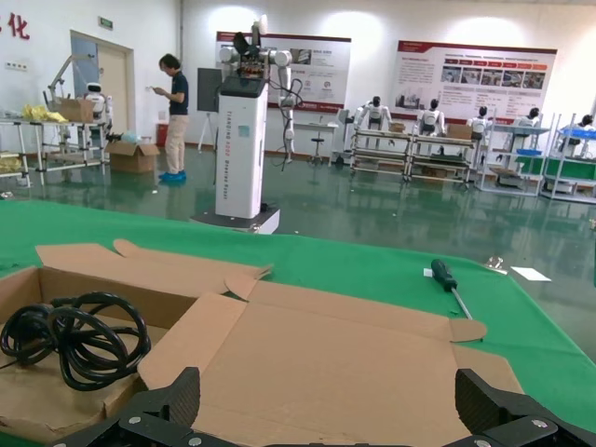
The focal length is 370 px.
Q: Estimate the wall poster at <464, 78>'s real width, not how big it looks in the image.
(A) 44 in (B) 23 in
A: A
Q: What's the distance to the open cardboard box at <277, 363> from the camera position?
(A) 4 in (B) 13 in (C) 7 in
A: B
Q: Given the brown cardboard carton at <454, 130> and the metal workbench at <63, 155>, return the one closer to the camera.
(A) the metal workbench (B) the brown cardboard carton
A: A
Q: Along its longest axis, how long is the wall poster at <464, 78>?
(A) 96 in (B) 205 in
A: A
